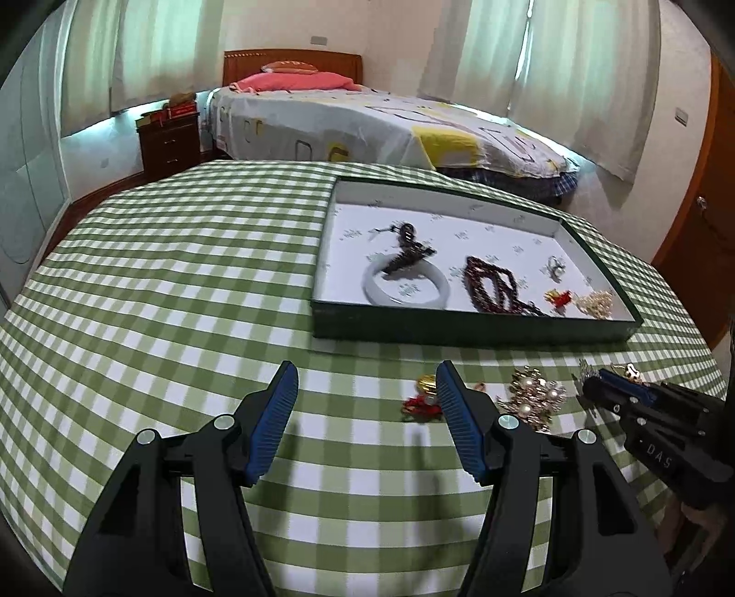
Estimate the camera's range to the gold coin near (421, 402). Use millimetres. Roughly is fine. Answer in JSON. Answer: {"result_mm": 149}
Quick check: how far is the gold coin near (421, 402) from the spot at (132, 388) in millimetres? Roughly is fine. Answer in JSON. Answer: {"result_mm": 183}
Is the spot at (489, 348) farther from the camera than the spot at (132, 388), or is it the other way around? Answer in JSON. Answer: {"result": "spot at (489, 348)"}
Give me the depth of the spot at (565, 149). Use millimetres. Roughly is fine. Answer in JSON. Answer: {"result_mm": 1230}
Relative to the camera, is the spot at (341, 191) nearer than the spot at (407, 104)? Answer in JSON. Answer: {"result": true}
